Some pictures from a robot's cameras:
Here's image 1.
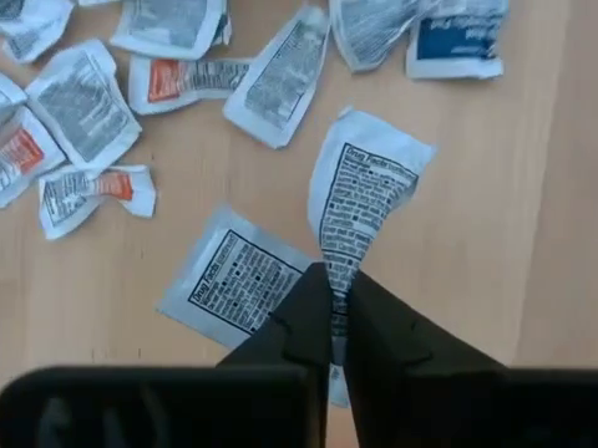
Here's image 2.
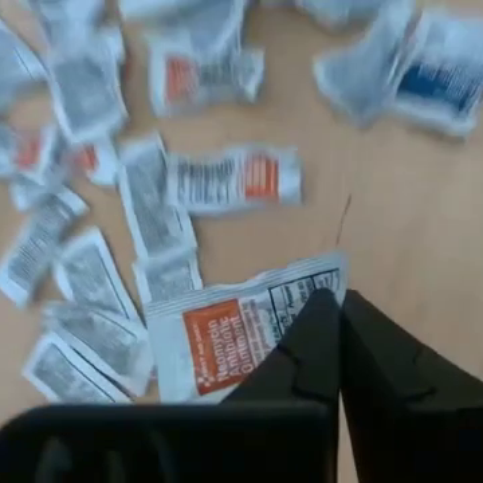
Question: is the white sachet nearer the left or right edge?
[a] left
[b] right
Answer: [a]

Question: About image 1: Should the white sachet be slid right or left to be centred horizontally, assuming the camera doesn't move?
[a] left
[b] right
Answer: [b]

